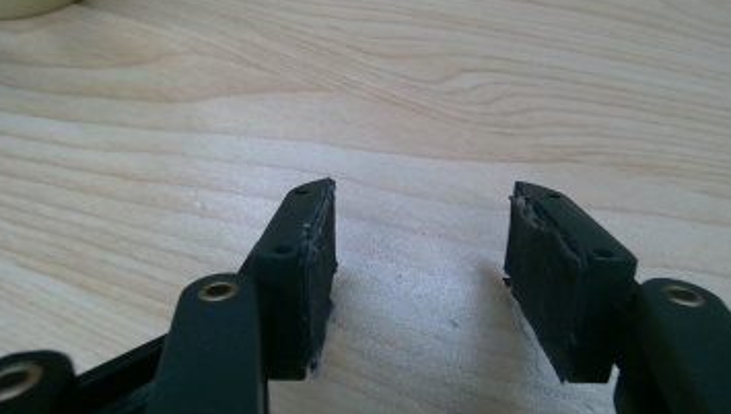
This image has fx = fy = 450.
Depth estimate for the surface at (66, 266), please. 0.119 m
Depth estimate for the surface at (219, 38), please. 0.165 m
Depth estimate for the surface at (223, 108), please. 0.147 m
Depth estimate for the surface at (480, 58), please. 0.155 m
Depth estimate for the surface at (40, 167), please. 0.137 m
